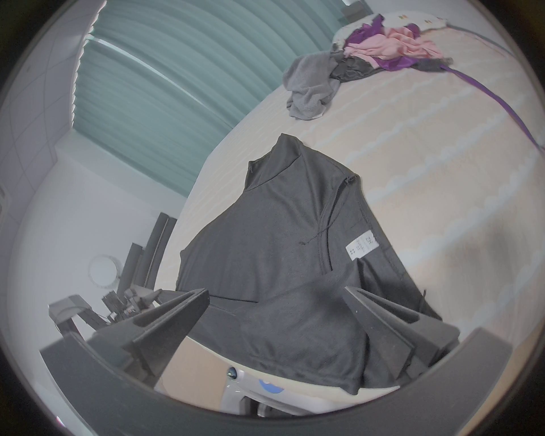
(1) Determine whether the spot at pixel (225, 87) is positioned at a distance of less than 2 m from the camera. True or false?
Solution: true
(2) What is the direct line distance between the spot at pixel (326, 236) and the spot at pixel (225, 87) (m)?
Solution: roughly 1.69 m
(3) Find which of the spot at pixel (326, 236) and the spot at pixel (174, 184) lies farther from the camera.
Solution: The spot at pixel (174, 184) is farther.
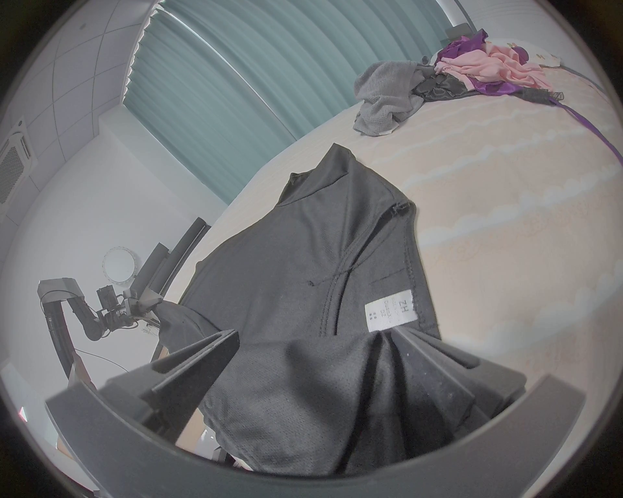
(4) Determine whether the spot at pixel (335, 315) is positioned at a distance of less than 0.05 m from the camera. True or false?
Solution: false
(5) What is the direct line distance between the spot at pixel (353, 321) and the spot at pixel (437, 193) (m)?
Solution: roughly 0.13 m
